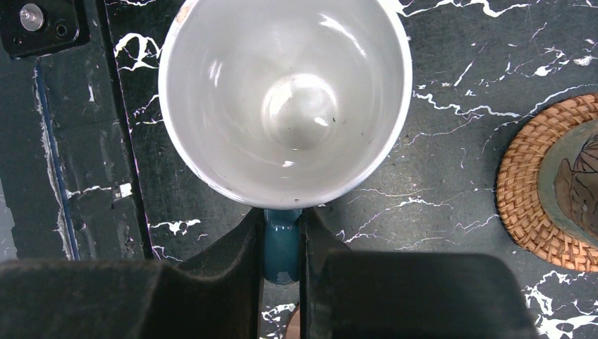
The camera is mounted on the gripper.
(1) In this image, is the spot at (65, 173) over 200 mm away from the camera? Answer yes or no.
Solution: yes
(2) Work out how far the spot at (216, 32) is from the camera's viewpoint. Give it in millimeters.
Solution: It's roughly 108 mm from the lens.
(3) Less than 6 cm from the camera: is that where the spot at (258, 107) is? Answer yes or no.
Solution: no
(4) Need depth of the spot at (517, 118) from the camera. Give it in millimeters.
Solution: 187 mm from the camera.
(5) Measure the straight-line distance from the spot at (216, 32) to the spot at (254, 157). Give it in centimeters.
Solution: It comes to 4.9 cm.
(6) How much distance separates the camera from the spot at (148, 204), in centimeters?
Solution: The camera is 23.6 cm from the spot at (148, 204).
